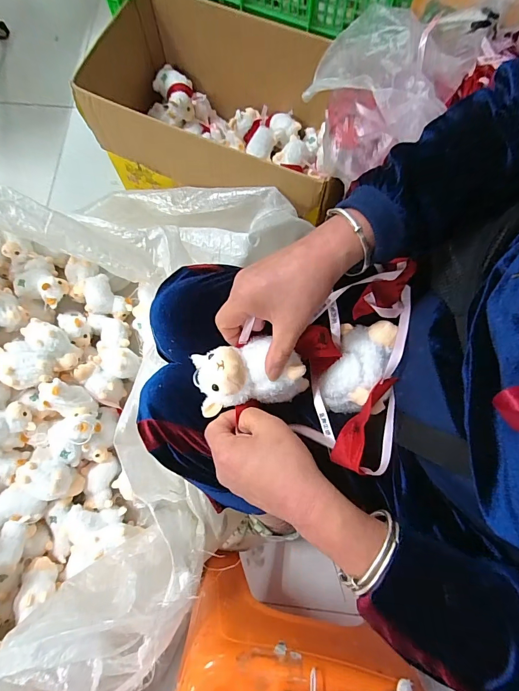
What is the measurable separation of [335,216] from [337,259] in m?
0.04

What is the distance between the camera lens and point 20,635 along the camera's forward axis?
433mm

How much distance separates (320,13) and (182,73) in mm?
336

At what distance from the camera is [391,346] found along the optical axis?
38.8 cm

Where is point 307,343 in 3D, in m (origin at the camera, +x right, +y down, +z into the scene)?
(0.053, 0.001, 0.399)

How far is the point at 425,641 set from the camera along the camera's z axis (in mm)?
244

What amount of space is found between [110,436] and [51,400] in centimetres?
13.8

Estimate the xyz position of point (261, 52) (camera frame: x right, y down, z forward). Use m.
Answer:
(0.003, -0.599, 0.799)

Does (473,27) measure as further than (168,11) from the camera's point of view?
No

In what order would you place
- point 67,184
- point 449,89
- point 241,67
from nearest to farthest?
1. point 449,89
2. point 241,67
3. point 67,184

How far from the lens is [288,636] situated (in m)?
0.44

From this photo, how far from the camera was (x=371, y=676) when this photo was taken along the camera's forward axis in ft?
1.31

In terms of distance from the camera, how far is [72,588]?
1.729ft

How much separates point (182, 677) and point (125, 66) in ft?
3.67

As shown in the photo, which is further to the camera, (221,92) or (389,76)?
(221,92)

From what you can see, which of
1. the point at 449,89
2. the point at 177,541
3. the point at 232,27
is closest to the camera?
the point at 177,541

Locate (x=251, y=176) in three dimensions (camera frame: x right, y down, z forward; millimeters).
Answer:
(-17, -301, 682)

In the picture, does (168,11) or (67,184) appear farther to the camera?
(67,184)

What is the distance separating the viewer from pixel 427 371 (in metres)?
0.35

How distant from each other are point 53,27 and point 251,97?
2.375ft

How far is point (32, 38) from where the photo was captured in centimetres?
110.8

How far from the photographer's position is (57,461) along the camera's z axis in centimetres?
66.5

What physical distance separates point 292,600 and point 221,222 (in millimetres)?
796
